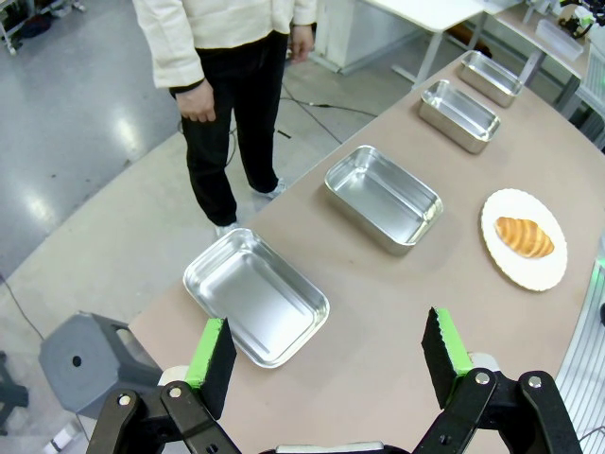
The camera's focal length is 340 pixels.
Check which of the spot at x=406, y=157 and the spot at x=139, y=280 is farther from the camera.
The spot at x=139, y=280.
Check which of the spot at x=280, y=84 and the spot at x=308, y=237 is farther from the camera.
The spot at x=280, y=84.
Check which of the spot at x=223, y=51 and the spot at x=68, y=244 is farther from the camera.
The spot at x=68, y=244.
How far away from the viewer does the spot at x=343, y=98 sit?
2039 millimeters.
how far is it the spot at x=139, y=280 to the spot at x=68, y=244
486 millimeters.
